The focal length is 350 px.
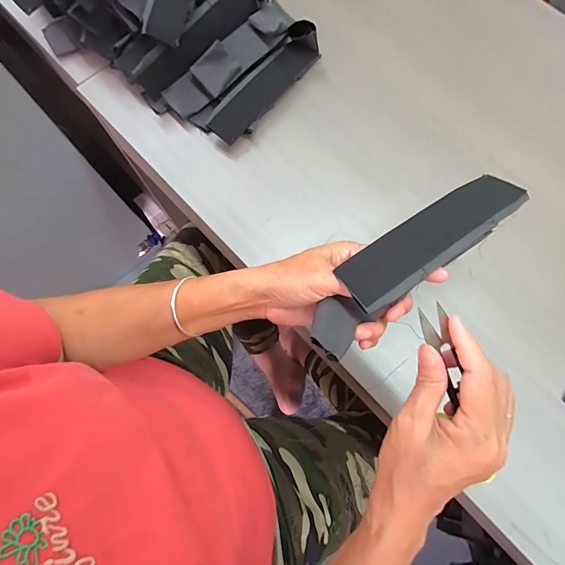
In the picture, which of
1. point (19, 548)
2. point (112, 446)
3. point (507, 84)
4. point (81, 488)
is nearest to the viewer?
point (19, 548)

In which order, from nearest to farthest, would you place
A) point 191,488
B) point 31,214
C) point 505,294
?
point 191,488, point 505,294, point 31,214

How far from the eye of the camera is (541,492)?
0.36 m

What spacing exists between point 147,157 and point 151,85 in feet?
0.30

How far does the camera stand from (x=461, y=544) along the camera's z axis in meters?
0.89

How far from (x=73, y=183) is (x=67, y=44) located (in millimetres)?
320

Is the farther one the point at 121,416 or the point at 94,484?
the point at 121,416

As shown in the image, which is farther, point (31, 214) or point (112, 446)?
point (31, 214)

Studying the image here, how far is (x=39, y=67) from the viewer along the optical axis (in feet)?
4.00

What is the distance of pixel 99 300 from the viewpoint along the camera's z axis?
1.067ft

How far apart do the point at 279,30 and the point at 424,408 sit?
0.48 meters

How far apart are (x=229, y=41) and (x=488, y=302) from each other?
18.39 inches

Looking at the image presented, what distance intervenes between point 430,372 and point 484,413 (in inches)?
1.60

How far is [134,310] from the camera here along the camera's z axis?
31.4cm

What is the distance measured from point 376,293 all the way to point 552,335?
294 mm

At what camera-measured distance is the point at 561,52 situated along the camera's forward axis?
466 mm

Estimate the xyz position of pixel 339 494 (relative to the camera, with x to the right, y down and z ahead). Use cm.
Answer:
(7.0, 26.3, 43.9)

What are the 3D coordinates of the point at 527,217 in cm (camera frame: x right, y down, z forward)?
(30.5, -8.2, 44.1)

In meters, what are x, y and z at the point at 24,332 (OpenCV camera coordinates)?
(-0.194, 0.037, 0.266)

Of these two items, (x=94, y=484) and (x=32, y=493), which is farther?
(x=94, y=484)

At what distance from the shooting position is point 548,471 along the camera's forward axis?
36.2 cm

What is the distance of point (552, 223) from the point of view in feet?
1.44

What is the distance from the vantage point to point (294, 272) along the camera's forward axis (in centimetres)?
27.8
